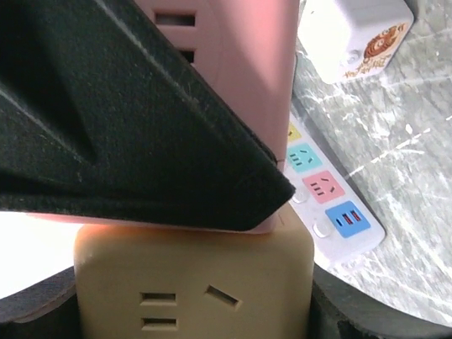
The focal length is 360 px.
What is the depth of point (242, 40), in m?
0.07
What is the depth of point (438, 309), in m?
0.31
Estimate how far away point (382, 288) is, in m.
0.38
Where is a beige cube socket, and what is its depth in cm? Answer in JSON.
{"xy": [194, 298], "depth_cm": 8.1}
